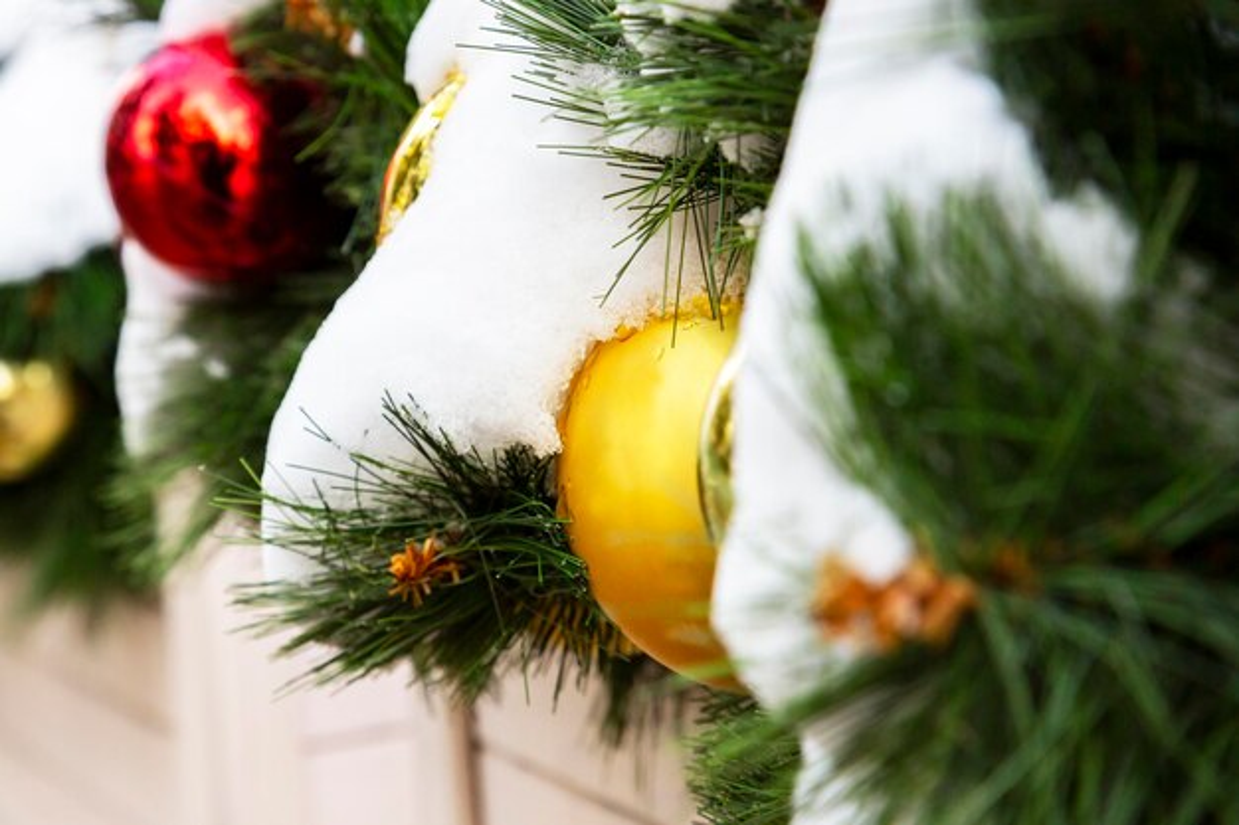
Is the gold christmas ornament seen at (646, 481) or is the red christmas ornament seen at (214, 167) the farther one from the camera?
the red christmas ornament
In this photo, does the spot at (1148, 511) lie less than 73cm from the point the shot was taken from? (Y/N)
Y
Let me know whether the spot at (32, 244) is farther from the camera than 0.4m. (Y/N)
Y
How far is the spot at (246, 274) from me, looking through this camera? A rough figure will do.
around 64cm
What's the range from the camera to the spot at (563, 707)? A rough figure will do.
around 68cm
